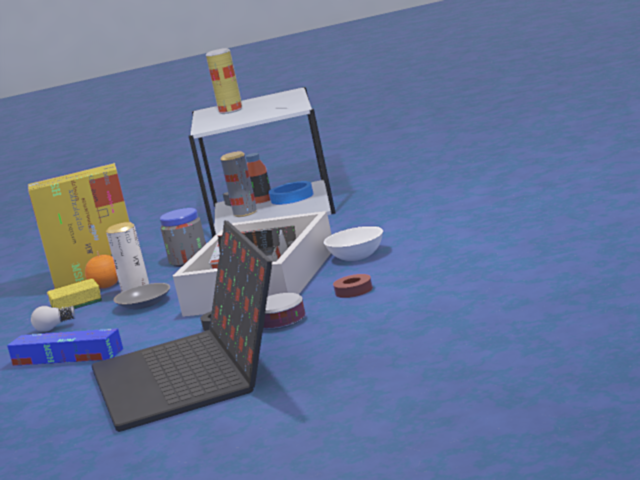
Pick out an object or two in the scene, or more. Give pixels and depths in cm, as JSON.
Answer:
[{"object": "can", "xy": [224, 81], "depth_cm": 294.4}, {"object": "bottle", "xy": [258, 178], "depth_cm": 304.6}]

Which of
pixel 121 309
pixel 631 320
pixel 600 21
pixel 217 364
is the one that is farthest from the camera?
pixel 600 21

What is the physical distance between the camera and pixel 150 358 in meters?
2.185

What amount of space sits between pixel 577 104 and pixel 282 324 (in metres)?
1.448

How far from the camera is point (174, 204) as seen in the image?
10.698ft

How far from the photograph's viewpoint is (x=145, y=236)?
3.018m

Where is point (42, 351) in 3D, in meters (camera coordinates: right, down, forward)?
(-0.462, 0.186, 2.303)

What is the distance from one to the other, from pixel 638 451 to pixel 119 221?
1394 mm

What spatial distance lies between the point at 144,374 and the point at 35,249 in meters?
1.074

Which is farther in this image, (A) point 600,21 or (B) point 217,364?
(A) point 600,21

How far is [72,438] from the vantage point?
1961 millimetres

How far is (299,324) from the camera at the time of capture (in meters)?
2.236

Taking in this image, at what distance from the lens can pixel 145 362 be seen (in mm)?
2175

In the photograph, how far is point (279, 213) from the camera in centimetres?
293.7

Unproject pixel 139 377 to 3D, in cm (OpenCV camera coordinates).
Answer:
(-27.6, 21.0, 211.3)

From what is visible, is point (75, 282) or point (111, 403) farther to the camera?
point (75, 282)

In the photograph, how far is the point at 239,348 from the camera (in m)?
2.059

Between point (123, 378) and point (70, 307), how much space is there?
0.402 metres
